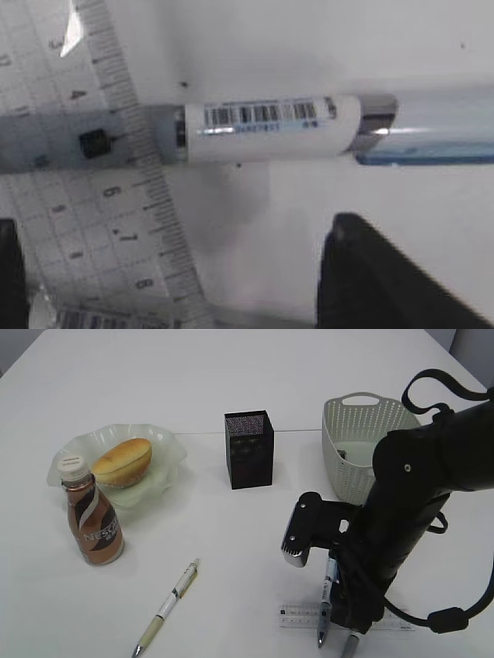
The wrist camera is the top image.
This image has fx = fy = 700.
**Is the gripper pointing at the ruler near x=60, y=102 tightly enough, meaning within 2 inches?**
Yes.

